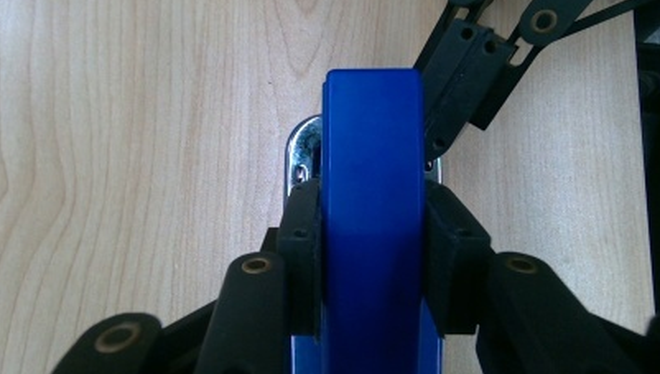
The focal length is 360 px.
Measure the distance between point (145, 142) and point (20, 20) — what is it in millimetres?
80

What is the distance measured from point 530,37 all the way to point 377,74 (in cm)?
3.7

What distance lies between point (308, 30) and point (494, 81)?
8.6cm

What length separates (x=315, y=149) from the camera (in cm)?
11.1

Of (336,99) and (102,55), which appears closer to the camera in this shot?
(336,99)

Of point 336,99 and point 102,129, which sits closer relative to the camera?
point 336,99

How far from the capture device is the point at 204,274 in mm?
135

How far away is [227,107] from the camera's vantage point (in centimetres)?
14.4

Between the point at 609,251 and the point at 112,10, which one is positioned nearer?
the point at 609,251

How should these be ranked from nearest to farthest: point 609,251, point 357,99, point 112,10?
point 357,99
point 609,251
point 112,10

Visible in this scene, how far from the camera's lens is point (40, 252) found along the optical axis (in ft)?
0.45

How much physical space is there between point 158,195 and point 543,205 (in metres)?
0.15

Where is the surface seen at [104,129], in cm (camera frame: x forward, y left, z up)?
(14.4, 9.2, 2.3)

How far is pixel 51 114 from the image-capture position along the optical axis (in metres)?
0.15

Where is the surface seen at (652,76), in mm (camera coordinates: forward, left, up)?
(241, -218, 75)

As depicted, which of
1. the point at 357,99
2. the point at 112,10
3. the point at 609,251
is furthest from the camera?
the point at 112,10

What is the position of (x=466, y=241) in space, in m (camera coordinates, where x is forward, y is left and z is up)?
(0.064, -0.024, -0.010)

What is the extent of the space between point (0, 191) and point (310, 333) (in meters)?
0.15

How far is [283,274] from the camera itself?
0.210 ft

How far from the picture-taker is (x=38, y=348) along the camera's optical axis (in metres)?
0.13

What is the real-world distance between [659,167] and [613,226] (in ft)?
0.33

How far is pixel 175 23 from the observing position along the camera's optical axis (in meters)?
0.15

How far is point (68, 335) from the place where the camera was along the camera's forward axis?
0.436 ft
